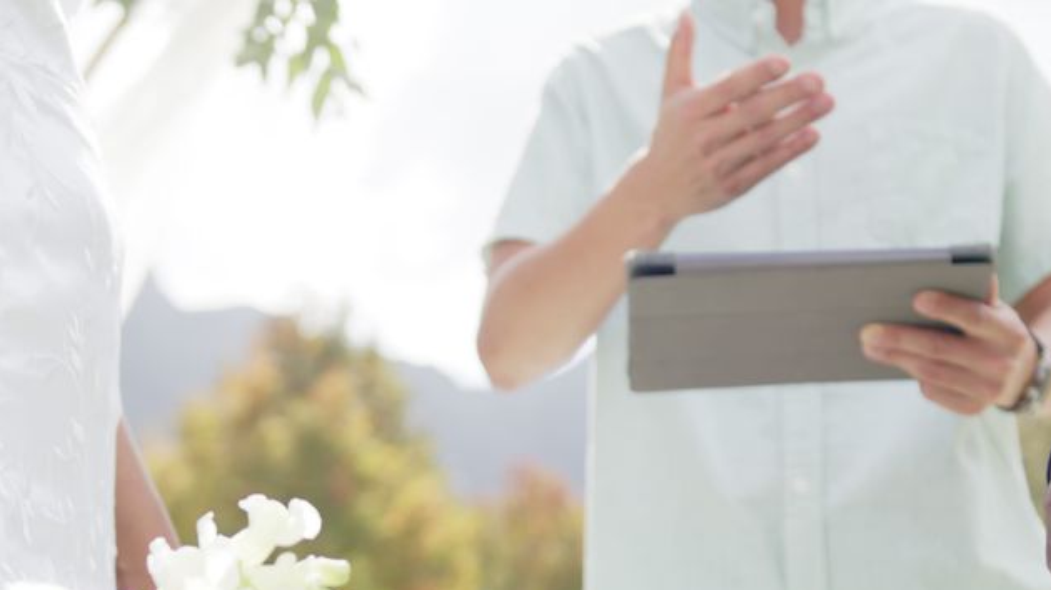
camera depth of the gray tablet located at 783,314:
167.3cm
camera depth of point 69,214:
143.6cm
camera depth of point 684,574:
174.7cm
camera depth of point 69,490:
142.0cm
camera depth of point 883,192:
182.1cm
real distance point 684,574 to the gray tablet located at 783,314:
19.9cm
